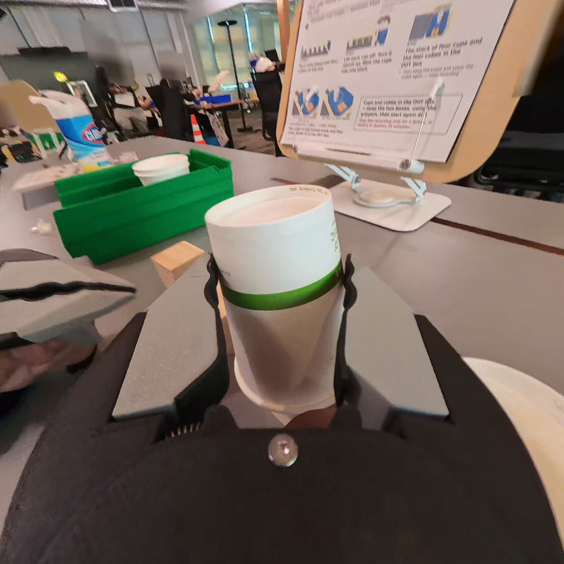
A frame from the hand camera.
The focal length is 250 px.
distance from the spot at (353, 126) to the spot at (191, 326) (inches): 15.3
distance from the spot at (203, 187) to the spot at (184, 201) (inches): 1.7
distance from the spot at (278, 544) to the spot at (449, 253) (inches): 15.4
sensor-to-spot at (449, 253) distance (inches): 13.6
